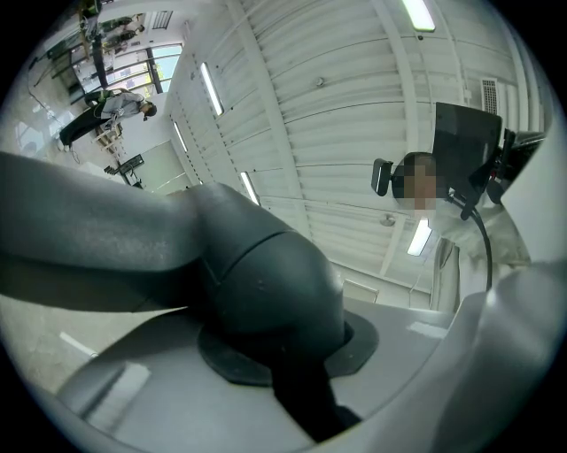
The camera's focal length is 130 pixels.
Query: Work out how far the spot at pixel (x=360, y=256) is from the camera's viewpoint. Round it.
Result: 236 cm
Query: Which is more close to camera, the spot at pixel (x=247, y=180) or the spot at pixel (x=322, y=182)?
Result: the spot at pixel (x=322, y=182)
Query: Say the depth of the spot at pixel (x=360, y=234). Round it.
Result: 211 cm
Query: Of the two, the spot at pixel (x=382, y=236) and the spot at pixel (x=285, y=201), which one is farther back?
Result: the spot at pixel (x=285, y=201)
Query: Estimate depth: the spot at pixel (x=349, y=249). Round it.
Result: 245 cm
